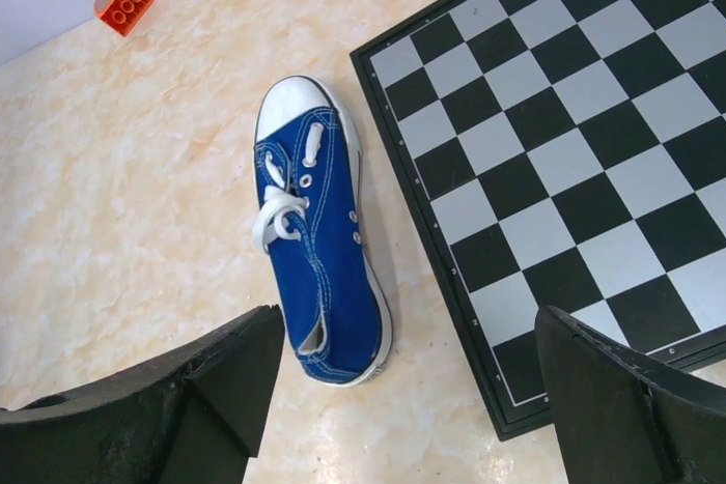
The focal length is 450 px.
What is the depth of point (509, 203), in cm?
29.0
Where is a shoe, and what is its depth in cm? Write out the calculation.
Position in the image: (308, 149)
Endpoints: (256, 242), (358, 224)
Apparent size = √((358 - 256)² + (242 - 224)²) = 104 px
Real size ≈ 7.4 cm
Depth = focal length · real size / apparent size = 450 · 7.4 / 104 = 32.0 cm
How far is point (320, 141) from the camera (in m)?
0.326
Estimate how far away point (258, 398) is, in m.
0.126
